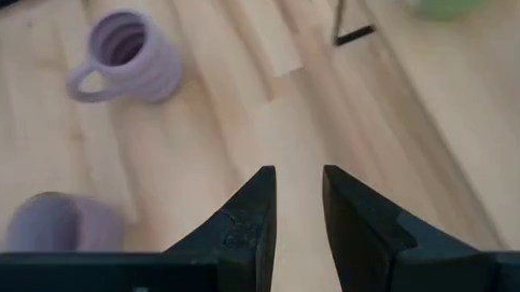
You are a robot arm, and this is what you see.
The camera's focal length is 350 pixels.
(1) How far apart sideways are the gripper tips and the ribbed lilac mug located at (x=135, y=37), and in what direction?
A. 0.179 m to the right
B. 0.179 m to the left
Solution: B
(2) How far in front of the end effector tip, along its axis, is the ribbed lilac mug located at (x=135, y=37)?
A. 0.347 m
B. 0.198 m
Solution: A
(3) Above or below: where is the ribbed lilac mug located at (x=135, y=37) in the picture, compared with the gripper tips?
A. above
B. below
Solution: A
